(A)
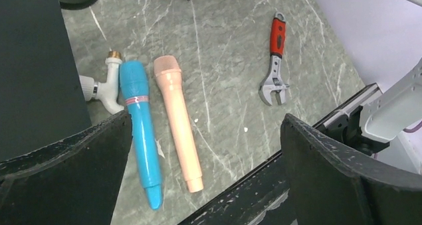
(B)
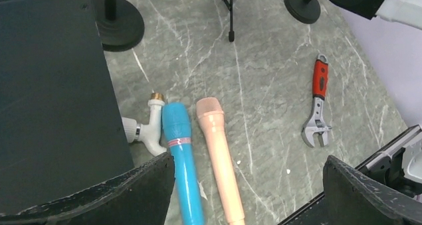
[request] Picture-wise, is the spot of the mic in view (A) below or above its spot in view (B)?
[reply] above
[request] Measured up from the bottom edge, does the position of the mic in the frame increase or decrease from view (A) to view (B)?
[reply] decrease
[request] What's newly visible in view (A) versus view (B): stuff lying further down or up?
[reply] down
